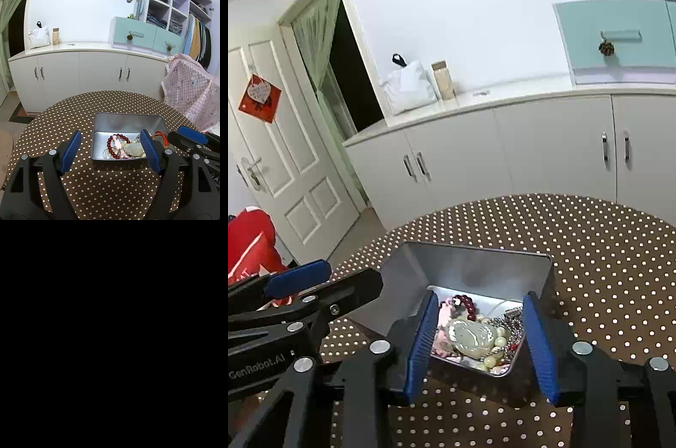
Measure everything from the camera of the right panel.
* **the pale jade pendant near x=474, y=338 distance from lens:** 190 millimeters
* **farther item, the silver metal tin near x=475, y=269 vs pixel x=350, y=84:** pixel x=350, y=84
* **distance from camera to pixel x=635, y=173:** 672 millimeters
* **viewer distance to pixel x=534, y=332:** 88 millimeters
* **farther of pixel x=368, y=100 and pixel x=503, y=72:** pixel x=368, y=100
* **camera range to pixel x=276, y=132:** 1511 millimeters
